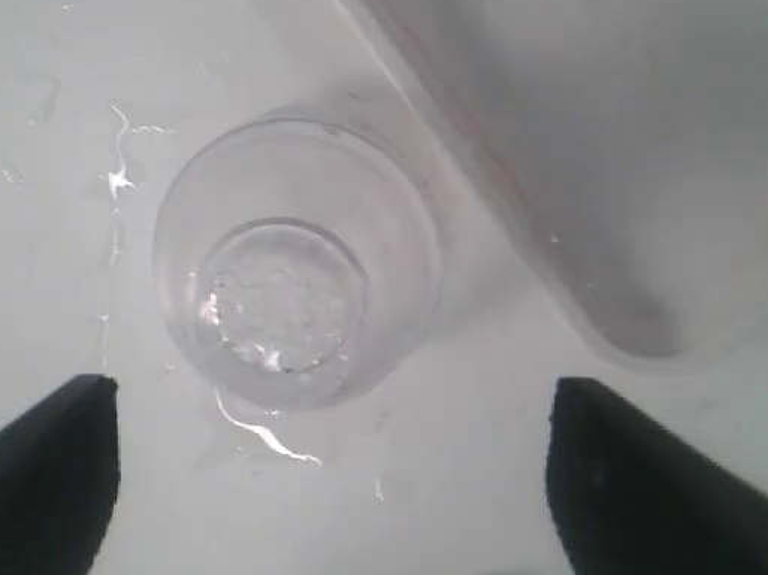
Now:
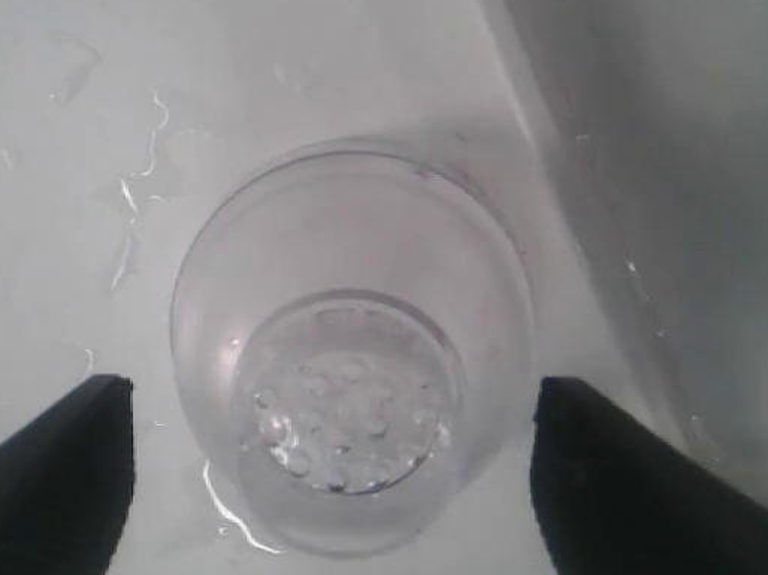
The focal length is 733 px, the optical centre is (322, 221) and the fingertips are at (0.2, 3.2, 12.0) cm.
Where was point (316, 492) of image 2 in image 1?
[273, 375]
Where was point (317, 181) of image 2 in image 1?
[247, 148]
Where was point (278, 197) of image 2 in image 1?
[219, 165]
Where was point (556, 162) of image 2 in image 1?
[431, 106]
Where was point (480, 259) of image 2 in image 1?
[384, 192]
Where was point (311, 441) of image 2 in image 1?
[260, 337]
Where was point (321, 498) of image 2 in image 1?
[278, 379]
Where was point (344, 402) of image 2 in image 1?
[277, 303]
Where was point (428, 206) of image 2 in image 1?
[337, 155]
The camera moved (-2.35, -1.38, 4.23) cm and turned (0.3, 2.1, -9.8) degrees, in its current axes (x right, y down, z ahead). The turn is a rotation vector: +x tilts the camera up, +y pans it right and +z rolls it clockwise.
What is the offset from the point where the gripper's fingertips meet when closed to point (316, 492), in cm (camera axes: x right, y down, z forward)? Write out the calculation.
In image 1: (273, 375)
Lens distortion: small
Corrected for the turn = (273, 375) rotated by (-0.3, -2.1, 9.8) degrees = (220, 367)
Parallax in y = 367 - 492 = -125 px
Pixels from centre = 367 - 221 = 146 px
Depth = (focal length · move down - pixels from centre · move ahead) / parallax = (733 · (-1.38) - 146 · 4.23) / (-125) = (-1011.54 - 617.58) / (-125) = -1629.12 / (-125) = 13.0 cm
Right of the camera = (x - centre x) · depth / focal length = (316 - 322) · 13.0 / 733 = -0.1 cm
Down from the camera = (y - centre y) · depth / focal length = (492 - 221) · 13.0 / 733 = 4.8 cm
From the fingertips = (right, down, depth) - fingertips = (-0.1, 4.8, 13.0) - (0.2, 3.2, 12.0) = (-0.3, 1.6, 1.0) cm
Between the fingers? no
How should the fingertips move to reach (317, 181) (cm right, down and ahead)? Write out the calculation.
In image 1: (247, 148)
Lens distortion: small
Corrected for the turn = (247, 148) rotated by (-0.3, -2.1, 9.8) degrees = (233, 138)
Parallax in x = 233 - 317 = -84 px
Pixels from centre = 233 - 322 = -89 px
Depth = (focal length · move right - pixels from centre · move ahead) / parallax = (733 · (-2.35) - (-89) · 4.23) / (-84) = (-1722.55 - (-376.47)) / (-84) = -1346.08 / (-84) = 16.0 cm
Right of the camera = (x - centre x) · depth / focal length = (317 - 322) · 16.0 / 733 = -0.1 cm
Down from the camera = (y - centre y) · depth / focal length = (181 - 221) · 16.0 / 733 = -0.9 cm
From the fingertips = (right, down, depth) - fingertips = (-0.1, -0.9, 16.0) - (0.2, 3.2, 12.0) = (-0.3, -4.1, 4.0) cm
Between the fingers? no
